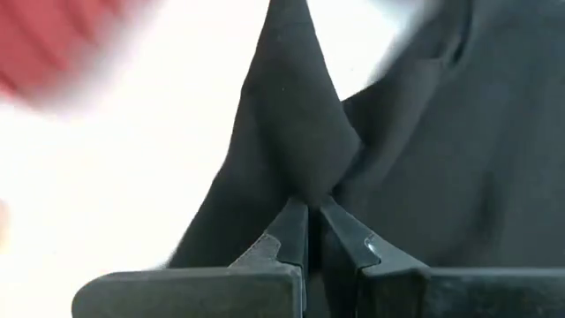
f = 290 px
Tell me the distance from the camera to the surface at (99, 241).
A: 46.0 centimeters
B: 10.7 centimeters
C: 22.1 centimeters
C
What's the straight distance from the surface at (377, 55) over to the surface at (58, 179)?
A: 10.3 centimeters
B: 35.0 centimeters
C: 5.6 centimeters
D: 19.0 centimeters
B
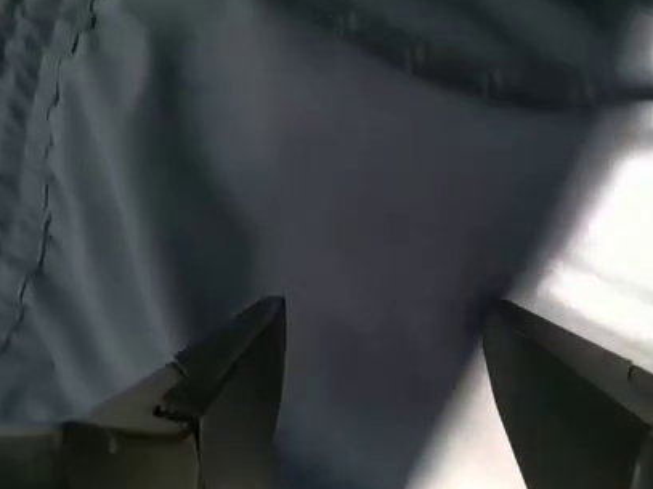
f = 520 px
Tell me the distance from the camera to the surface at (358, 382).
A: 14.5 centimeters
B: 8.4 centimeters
A
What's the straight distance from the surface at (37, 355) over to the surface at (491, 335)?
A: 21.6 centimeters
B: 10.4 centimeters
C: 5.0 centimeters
A
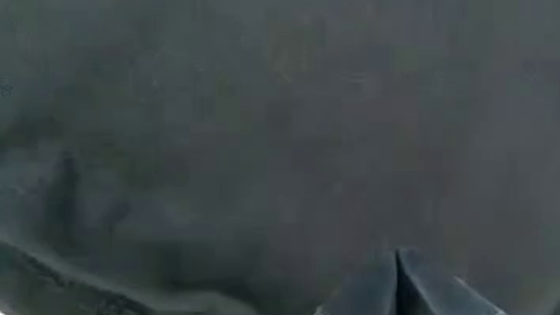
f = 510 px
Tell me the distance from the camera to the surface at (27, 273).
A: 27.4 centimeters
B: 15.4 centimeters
B
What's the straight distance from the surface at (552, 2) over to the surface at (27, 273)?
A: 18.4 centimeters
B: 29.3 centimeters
A
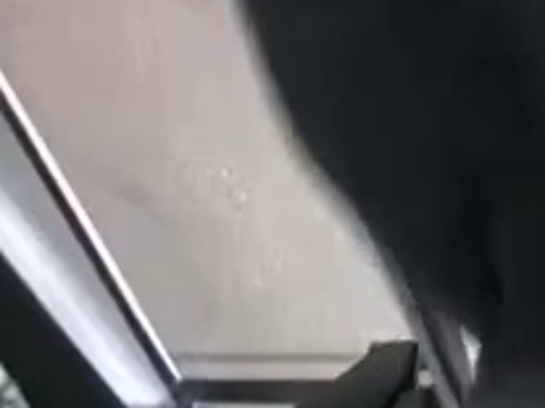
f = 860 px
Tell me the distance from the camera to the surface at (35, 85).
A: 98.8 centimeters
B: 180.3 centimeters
B
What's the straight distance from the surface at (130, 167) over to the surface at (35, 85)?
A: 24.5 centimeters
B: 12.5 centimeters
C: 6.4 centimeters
A
